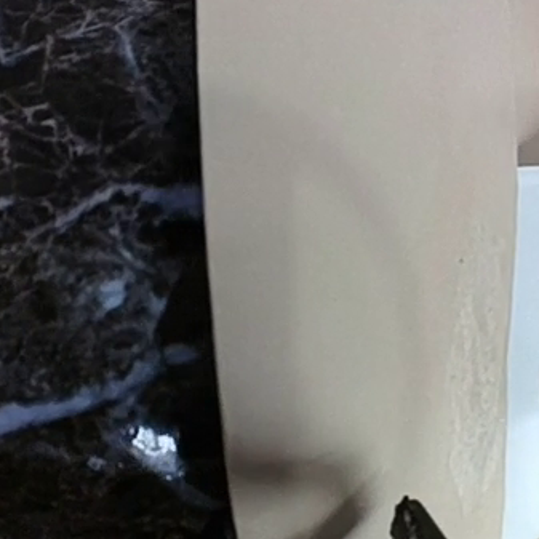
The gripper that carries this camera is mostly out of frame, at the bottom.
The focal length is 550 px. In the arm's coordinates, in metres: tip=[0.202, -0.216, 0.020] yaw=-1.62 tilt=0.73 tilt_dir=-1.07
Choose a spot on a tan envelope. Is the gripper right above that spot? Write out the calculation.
Tan envelope: pixel (381, 56)
Going straight down, the gripper lands at: (291, 508)
Offset right in the picture: about 0.025 m
Offset up in the picture: about 0.089 m
Picture right, in the arm's axes = (cos(yaw), sin(yaw)) = (cos(-1.62), sin(-1.62)) = (-0.049, -0.999)
Picture up, in the arm's axes = (-sin(yaw), cos(yaw)) = (0.999, -0.049)
Move = offset right * picture right + offset up * picture up = 0.025 * (-0.049, -0.999) + 0.089 * (0.999, -0.049) = (0.088, -0.029) m
Target = tip + move = (0.202, -0.216) + (0.088, -0.029) = (0.290, -0.245) m
Length of the move = sqrt(0.088^2 + (-0.029)^2) = 0.093 m
Lined up (within 0.02 m)? 0.093 >= 0.02, so no
